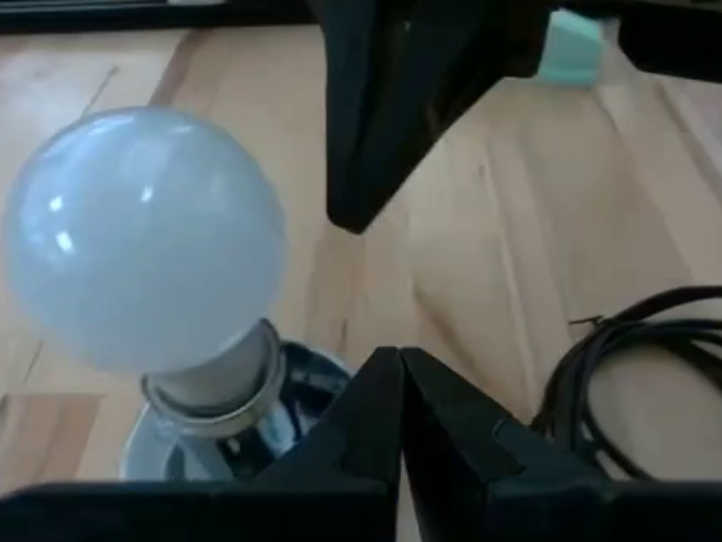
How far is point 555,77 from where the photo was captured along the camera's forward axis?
15.15 inches

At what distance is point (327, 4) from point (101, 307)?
9.4 centimetres

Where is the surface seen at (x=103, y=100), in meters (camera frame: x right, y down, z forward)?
(-0.190, -0.126, 0.391)

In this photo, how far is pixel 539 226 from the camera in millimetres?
294

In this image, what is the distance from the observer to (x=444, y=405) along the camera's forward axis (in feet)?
0.255

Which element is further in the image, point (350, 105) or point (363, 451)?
point (350, 105)

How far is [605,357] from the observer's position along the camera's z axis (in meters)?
0.239

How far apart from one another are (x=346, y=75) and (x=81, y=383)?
185 millimetres

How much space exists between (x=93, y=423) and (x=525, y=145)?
286mm

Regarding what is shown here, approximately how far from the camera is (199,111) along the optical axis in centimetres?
37.6

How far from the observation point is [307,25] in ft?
1.501

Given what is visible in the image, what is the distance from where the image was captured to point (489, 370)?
0.235 m

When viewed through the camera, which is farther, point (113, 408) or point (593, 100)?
point (593, 100)

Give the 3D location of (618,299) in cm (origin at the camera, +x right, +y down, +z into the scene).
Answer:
(12.4, 1.4, 26.0)

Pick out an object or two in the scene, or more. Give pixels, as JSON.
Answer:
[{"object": "round silver socket", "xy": [226, 436]}]

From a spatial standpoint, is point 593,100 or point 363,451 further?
point 593,100

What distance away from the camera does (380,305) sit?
26.0 centimetres

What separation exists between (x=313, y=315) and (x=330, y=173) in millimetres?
129
